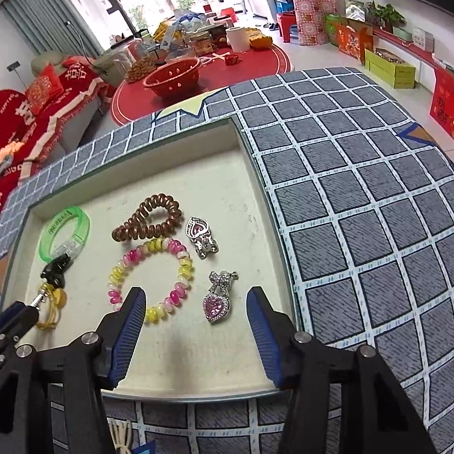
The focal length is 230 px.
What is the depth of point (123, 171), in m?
0.24
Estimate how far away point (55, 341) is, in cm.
18.0
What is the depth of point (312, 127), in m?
0.20
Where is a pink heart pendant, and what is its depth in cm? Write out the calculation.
Pixel: (219, 305)
Endpoints: (212, 324), (224, 271)
Size in pixels = sqrt((224 - 212)^2 + (324 - 271)^2) = 54 px
True size: about 3.5 cm
Distance from the camera = focal length * true size / size in pixels = 230 * 3.5 / 54 = 14.9 cm
